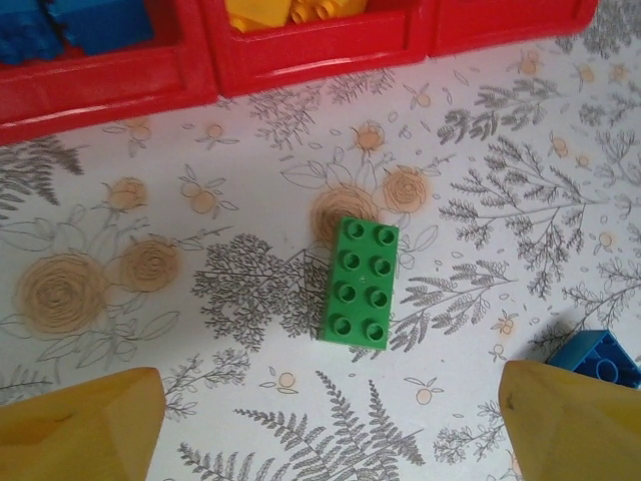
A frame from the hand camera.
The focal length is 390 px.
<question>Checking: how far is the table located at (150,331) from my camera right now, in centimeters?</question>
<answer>The table located at (150,331) sits about 19.0 centimeters away.</answer>
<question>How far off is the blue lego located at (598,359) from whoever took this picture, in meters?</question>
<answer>It's roughly 0.207 meters from the lens.</answer>
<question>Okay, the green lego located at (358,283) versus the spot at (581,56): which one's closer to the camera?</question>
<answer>The green lego located at (358,283) is nearer.</answer>
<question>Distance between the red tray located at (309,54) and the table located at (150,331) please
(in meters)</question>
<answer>About 0.161 meters.</answer>
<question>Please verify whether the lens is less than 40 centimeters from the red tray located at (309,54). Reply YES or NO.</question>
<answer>YES</answer>
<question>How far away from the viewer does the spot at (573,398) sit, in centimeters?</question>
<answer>Around 7.1 centimeters.</answer>
